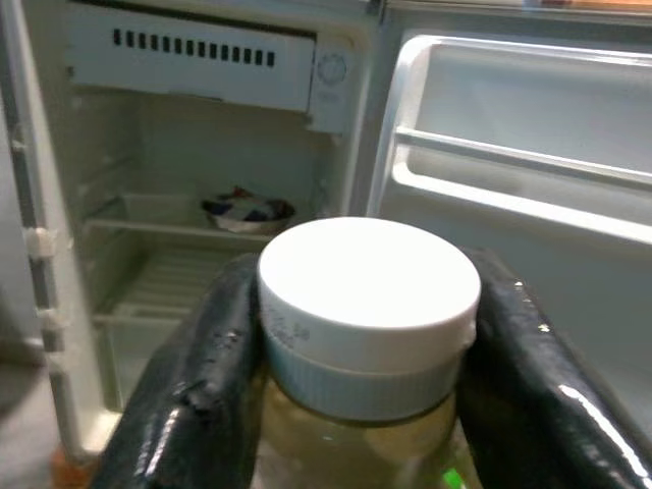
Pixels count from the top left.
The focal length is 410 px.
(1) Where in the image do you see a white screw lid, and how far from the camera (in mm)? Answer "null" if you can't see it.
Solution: (x=368, y=305), 61 millimetres
